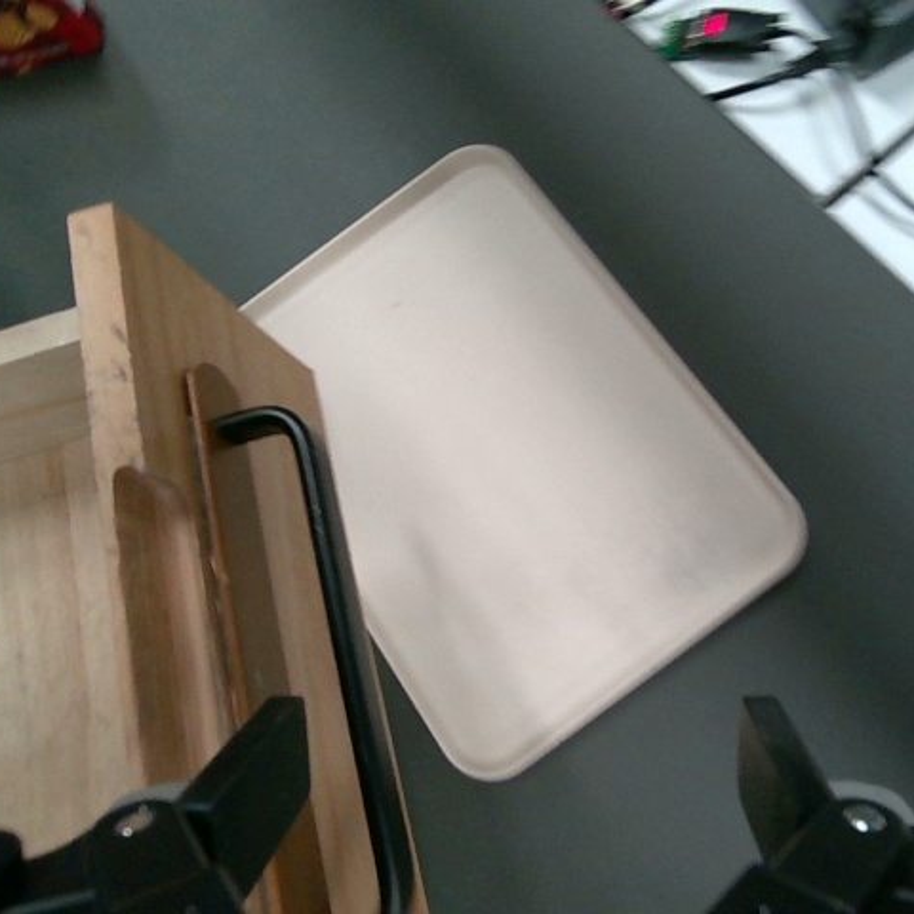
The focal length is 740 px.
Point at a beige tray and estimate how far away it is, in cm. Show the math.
Location: (562, 515)
Opposite edges: (332, 240), (652, 671)
Apparent size = sqrt((652 - 332)^2 + (671 - 240)^2) = 537 px
True size: about 38.4 cm
Distance = focal length * true size / apparent size = 740 * 38.4 / 537 = 52.9 cm
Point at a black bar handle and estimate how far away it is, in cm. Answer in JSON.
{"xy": [254, 423], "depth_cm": 21.7}
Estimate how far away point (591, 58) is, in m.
0.552
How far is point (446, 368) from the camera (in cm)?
52.1
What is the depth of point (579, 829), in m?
0.451
